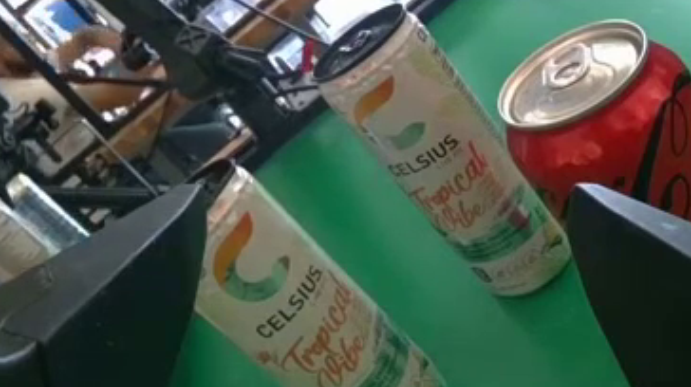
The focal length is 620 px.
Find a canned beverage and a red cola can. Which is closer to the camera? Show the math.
Canned beverage: pixel (392, 86), depth ≈ 27.1 cm
Red cola can: pixel (606, 114), depth ≈ 19.2 cm
Depths: 19.2 < 27.1
Closer: red cola can
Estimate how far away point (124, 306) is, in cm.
7.5
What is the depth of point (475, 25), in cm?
67.2
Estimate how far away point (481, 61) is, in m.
0.590
